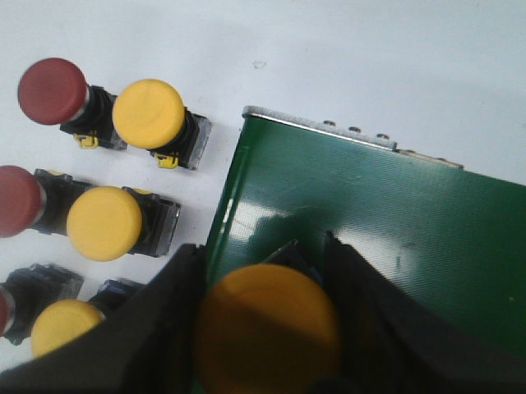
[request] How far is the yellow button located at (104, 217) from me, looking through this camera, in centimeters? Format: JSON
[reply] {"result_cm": 20.4}
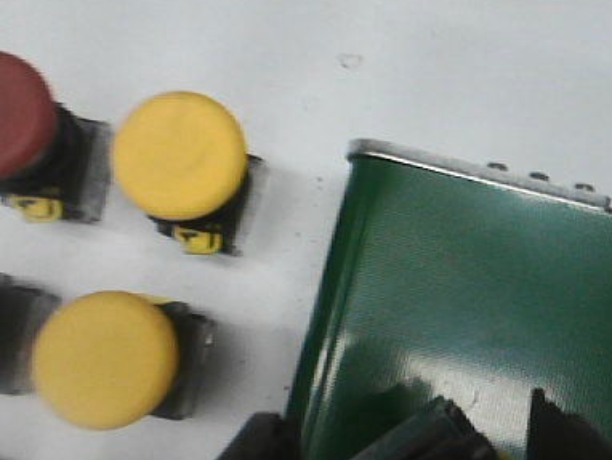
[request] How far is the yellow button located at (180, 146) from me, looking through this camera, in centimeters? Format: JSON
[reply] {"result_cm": 22.9}
